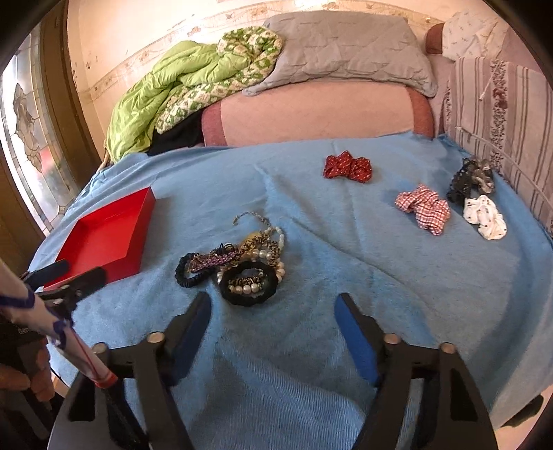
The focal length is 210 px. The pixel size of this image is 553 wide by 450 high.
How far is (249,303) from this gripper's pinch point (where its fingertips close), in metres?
0.075

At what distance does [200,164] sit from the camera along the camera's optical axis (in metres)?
0.544

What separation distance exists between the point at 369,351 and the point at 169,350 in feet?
0.243

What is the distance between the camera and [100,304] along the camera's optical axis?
22.0cm

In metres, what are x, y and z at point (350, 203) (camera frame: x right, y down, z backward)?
(0.120, -0.054, -0.307)

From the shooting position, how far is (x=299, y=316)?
186 mm

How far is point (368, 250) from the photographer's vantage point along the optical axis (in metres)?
0.233

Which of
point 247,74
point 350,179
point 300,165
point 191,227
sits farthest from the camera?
point 247,74

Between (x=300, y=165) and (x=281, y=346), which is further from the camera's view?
(x=300, y=165)

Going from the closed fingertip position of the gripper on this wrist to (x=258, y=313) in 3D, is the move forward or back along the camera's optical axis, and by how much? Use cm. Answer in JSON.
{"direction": "forward", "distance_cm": 6.5}

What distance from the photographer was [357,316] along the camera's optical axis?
84 mm

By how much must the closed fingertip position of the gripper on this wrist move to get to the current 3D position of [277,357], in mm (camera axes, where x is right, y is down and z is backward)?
(2, 62, -28)

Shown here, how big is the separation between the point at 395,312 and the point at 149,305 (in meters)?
0.266

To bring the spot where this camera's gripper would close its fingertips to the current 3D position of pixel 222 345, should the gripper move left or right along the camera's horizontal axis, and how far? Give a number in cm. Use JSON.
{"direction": "left", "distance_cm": 4.2}

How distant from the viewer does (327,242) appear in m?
0.252

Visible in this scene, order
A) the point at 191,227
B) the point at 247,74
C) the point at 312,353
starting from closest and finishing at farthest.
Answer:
the point at 312,353, the point at 191,227, the point at 247,74

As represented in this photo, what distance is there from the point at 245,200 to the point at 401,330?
0.987ft

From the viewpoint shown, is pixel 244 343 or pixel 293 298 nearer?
pixel 244 343

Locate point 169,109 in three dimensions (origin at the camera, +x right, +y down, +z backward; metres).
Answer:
(-0.383, -0.482, -0.615)

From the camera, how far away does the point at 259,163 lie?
46.7 centimetres

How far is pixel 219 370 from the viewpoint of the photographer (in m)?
0.144

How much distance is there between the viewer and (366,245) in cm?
23.8

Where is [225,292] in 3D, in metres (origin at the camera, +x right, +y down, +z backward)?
(-0.047, 0.053, -0.204)

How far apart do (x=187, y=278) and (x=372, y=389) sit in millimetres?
224

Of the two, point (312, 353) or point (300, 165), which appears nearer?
point (312, 353)

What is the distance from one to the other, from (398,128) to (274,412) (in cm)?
74.2

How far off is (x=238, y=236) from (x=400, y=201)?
236 millimetres
